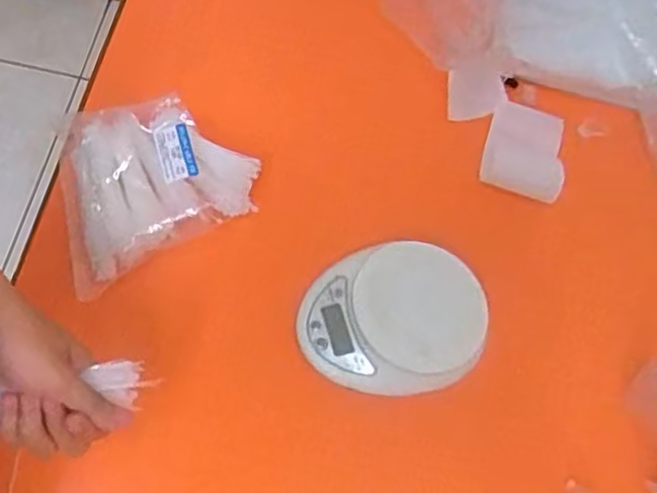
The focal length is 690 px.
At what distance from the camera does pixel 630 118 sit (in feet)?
2.209

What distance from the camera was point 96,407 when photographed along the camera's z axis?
1.404 feet

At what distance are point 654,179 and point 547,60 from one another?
0.461 feet

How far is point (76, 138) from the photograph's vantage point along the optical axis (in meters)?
0.596

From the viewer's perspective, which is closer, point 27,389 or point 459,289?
point 27,389

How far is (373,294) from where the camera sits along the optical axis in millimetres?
599

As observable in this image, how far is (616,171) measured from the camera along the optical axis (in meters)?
0.684

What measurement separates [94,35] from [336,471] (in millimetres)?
1316

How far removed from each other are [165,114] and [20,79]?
3.814 ft

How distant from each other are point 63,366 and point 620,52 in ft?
1.799

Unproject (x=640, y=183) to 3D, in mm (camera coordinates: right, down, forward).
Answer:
(271, -61, 678)

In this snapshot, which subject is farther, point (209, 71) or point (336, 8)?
point (209, 71)

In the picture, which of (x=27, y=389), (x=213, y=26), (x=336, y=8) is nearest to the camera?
(x=27, y=389)

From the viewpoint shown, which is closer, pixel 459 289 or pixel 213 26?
pixel 459 289

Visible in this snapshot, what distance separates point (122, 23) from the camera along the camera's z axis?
3.077 feet

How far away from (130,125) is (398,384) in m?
0.310

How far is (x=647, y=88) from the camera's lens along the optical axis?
662mm

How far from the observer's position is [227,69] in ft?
2.934

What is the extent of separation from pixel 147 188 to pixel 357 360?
224 millimetres

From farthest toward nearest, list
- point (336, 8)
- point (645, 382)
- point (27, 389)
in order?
point (336, 8) → point (645, 382) → point (27, 389)

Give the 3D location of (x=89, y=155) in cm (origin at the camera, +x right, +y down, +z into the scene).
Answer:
(-21.4, -8.0, 58.7)

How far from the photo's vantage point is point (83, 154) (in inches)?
23.18

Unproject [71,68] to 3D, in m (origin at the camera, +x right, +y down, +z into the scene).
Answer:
(-0.614, -0.424, 1.535)
